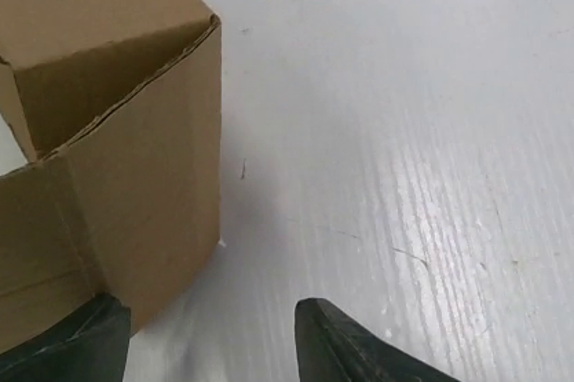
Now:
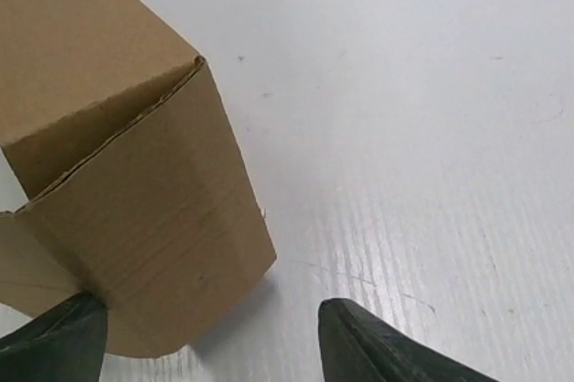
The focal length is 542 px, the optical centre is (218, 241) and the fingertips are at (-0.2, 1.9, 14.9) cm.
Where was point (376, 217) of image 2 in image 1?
[365, 161]
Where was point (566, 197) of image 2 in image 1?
out of view
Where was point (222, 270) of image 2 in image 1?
[183, 247]
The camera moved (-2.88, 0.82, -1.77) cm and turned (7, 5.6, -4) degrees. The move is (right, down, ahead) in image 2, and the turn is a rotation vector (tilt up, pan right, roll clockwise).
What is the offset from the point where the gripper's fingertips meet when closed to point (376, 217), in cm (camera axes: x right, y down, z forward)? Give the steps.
In image 1: (365, 161)
Lens distortion: small
With the camera's turn undone = (365, 161) rotated by (-7, -5.6, 4) degrees = (311, 237)
Disparity in x = 311 - 376 = -65 px
Pixels from centre = 311 - 218 = 93 px
Depth = (focal length * move right - pixels from centre * move ahead) / disparity = (542 * (-2.88) - 93 * (-1.77)) / (-65) = (-1560.96 - (-164.61)) / (-65) = -1396.35 / (-65) = 21.5 cm
Right of the camera = (x - centre x) * depth / focal length = (376 - 218) * 21.5 / 542 = 6.3 cm
Down from the camera = (y - centre y) * depth / focal length = (217 - 241) * 21.5 / 542 = -1.0 cm
Offset = (right, down, depth) - fingertips = (6.3, -1.0, 21.5) - (-0.2, 1.9, 14.9) = (6.5, -2.9, 6.6) cm
Between the fingers? no
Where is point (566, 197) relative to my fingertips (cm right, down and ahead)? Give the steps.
In image 1: out of view, so can't triangulate
Estimated depth ≈ 19.7 cm
Right of the camera ≈ 12.8 cm
Down from the camera ≈ -1.6 cm
Offset = (right, down, depth) - fingertips = (12.8, -1.6, 19.7) - (-0.2, 1.9, 14.9) = (13.0, -3.5, 4.8) cm
Between the fingers? no
